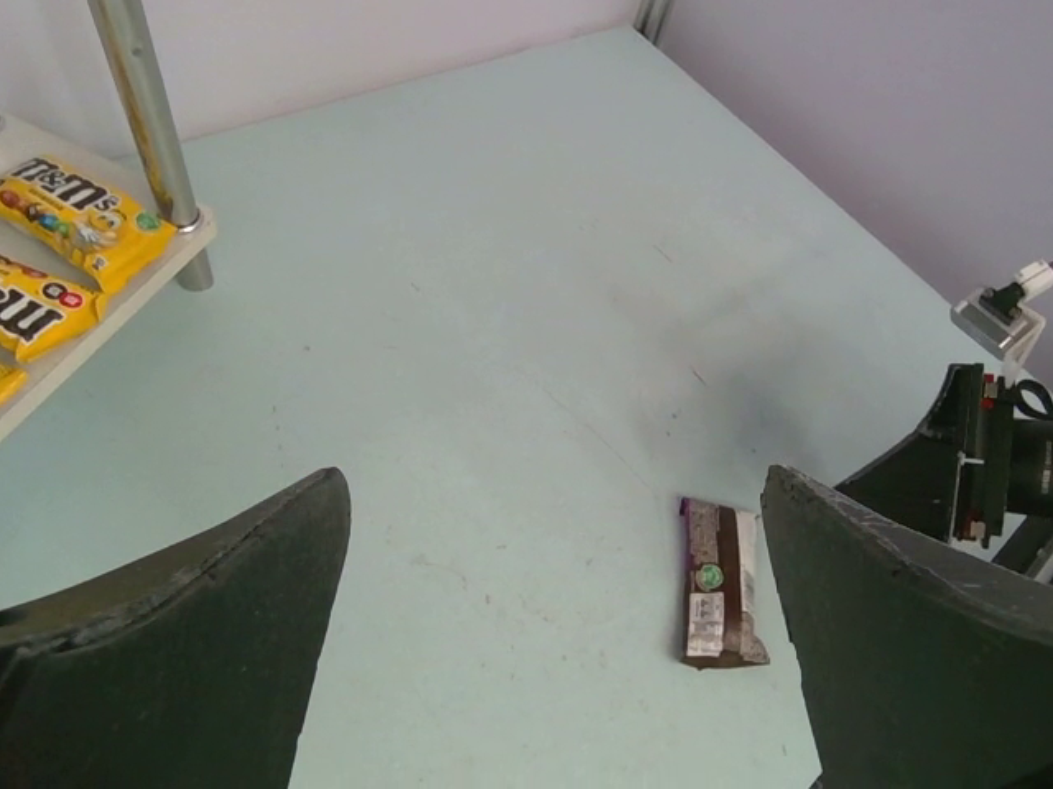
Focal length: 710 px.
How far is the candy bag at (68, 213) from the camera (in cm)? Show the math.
Physical span ≈ 10.6 cm
Edge pixels: (5, 175), (147, 262)
Span in the image = √((147 − 5)² + (262 − 175)²) = 167 px
Depth = focal length × physical span ÷ span in the image = 710 × 10.6 ÷ 167 = 45.1 cm
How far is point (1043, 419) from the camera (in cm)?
39.8
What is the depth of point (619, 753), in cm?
43.5
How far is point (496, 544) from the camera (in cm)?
48.9
